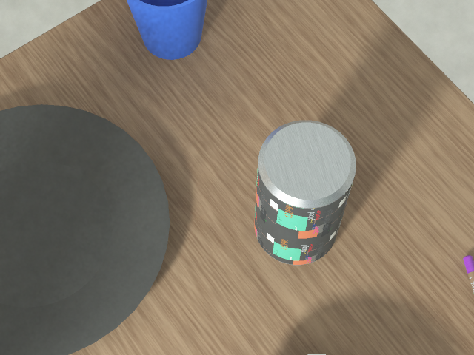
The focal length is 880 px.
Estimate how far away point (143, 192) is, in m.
0.70
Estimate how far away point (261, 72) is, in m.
0.76
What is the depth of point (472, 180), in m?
0.72
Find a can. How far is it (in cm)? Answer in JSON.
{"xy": [302, 190], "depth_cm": 57.8}
